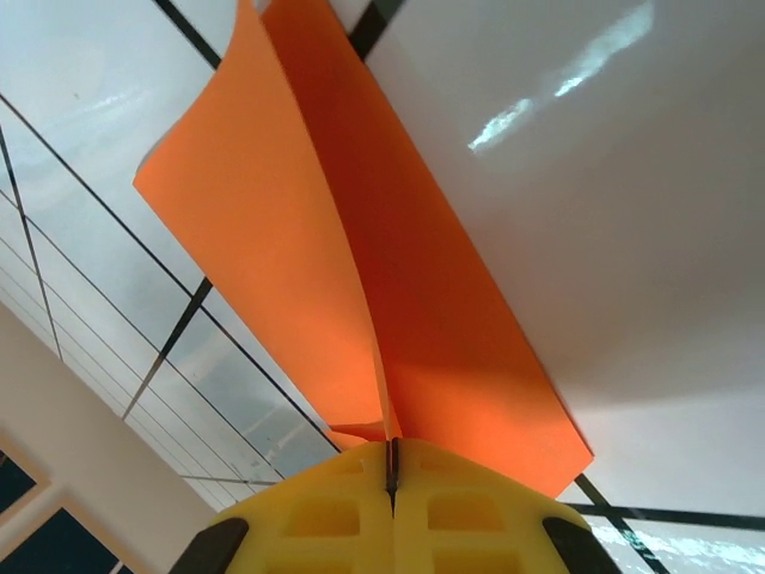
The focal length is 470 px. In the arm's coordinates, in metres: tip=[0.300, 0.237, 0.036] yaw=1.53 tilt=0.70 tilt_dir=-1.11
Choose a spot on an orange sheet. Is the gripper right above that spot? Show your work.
Orange sheet: pixel (466, 383)
Going straight down, the gripper lands at: (442, 398)
Offset right in the image ≈ 0.004 m
Offset up in the image ≈ 0.008 m
Image right, in the arm's axes = (cos(yaw), sin(yaw)) = (cos(1.53), sin(1.53)) = (0.041, 0.999)
Image up, in the arm's axes = (-sin(yaw), cos(yaw)) = (-0.999, 0.041)
Move = offset right × image right + offset up × image up = 0.004 × (0.041, 0.999) + 0.008 × (-0.999, 0.041) = (-0.008, 0.004) m
Goal = tip + move = (0.300, 0.237) + (-0.008, 0.004) = (0.292, 0.241) m
Length of the move = √((-0.008)² + 0.004²) = 0.009 m
Lined up (within 0.02 m)? 0.009 < 0.02, so yes
